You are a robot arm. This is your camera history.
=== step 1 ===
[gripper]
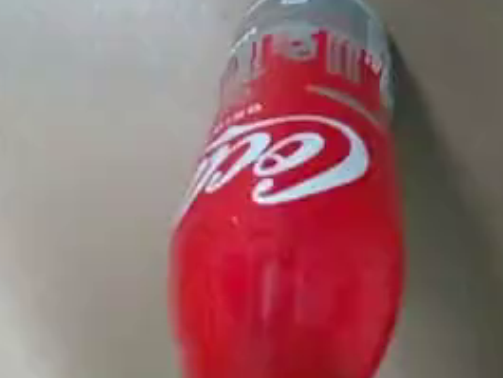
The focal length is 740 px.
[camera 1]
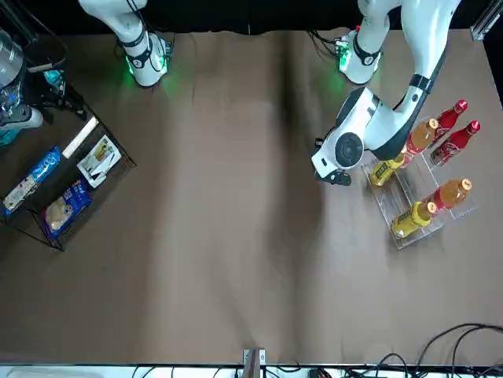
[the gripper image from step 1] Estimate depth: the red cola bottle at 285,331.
That's 5.1in.

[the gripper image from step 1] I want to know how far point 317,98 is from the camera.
Point 317,98 sits about 6.8in away.

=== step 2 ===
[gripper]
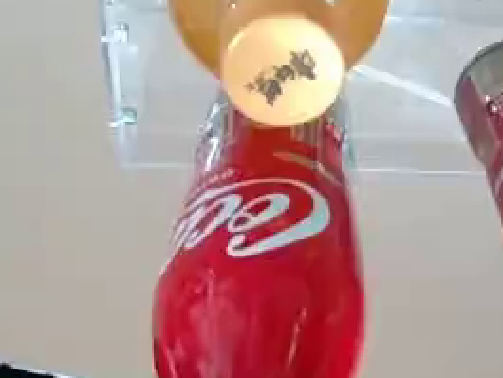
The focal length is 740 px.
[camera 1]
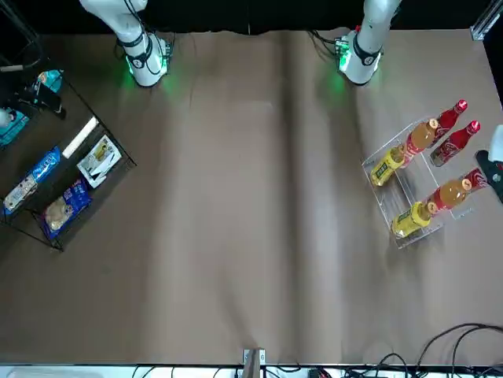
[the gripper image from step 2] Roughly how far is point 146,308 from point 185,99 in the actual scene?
Around 13.5in.

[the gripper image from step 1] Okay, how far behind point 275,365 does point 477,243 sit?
Roughly 6.3in.

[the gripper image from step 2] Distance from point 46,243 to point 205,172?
About 17.3in.

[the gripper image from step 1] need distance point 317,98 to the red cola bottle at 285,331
I get 2.6in.

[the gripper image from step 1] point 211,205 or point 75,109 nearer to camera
Point 211,205, by the look of it.

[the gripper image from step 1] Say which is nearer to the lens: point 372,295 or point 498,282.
The nearer one is point 372,295.

